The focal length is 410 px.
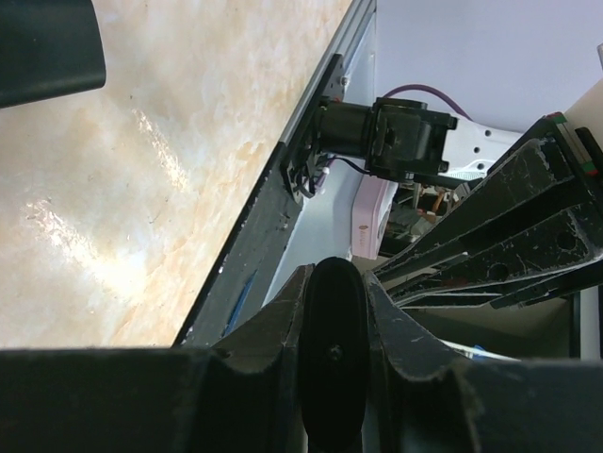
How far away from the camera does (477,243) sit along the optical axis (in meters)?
0.181

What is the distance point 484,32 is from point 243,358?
73.1cm

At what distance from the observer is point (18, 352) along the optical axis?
37mm

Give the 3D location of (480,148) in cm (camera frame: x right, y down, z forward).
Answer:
(19.3, -8.4, 42.4)

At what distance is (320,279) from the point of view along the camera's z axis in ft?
0.340

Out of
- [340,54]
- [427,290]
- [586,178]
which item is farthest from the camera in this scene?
[340,54]

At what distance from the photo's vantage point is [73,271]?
20.3 centimetres

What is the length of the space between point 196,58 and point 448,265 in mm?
192

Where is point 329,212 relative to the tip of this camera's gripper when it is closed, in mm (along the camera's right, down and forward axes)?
(35, -42, 522)

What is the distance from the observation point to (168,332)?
29.5 cm

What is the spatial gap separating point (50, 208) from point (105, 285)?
0.189ft

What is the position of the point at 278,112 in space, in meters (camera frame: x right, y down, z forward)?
(-0.021, -0.109, 0.394)

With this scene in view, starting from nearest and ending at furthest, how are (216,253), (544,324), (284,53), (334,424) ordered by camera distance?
(334,424)
(216,253)
(284,53)
(544,324)

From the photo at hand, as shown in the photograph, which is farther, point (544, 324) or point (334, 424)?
point (544, 324)

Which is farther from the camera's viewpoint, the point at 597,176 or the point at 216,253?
the point at 216,253

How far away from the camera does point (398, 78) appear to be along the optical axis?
2.526 ft

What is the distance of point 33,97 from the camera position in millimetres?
158

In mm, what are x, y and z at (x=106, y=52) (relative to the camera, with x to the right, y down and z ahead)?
(-88, -79, 191)

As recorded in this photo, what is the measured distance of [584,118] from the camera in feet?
0.510

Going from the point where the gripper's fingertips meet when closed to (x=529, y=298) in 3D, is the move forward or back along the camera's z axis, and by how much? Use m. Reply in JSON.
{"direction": "forward", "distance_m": 0.041}

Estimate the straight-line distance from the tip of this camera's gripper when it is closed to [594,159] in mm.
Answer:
115

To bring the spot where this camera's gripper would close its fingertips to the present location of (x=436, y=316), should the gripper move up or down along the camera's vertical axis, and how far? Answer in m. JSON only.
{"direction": "down", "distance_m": 1.017}

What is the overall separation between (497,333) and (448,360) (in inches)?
192.99

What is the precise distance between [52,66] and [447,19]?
652 millimetres

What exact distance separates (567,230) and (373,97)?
28.56 inches

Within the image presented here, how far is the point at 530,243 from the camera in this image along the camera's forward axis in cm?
16.1

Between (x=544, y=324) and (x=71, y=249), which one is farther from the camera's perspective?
(x=544, y=324)
